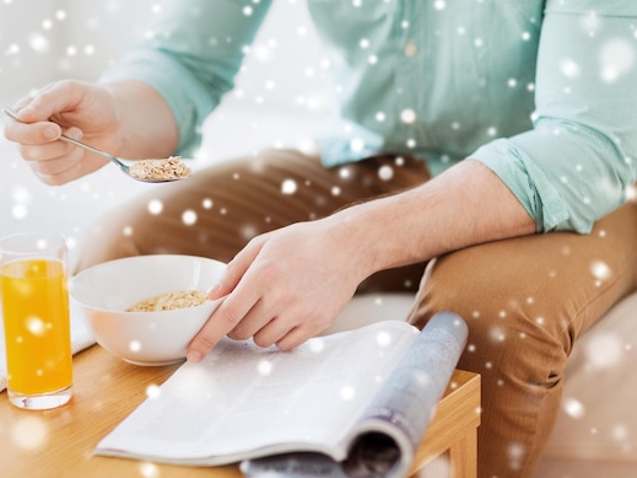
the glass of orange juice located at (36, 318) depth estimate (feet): 3.7
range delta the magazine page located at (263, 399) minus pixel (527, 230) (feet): -0.7
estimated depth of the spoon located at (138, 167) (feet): 4.4
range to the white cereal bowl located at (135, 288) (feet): 4.3
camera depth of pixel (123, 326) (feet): 3.9
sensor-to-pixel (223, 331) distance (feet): 3.9
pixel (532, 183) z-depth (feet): 4.4
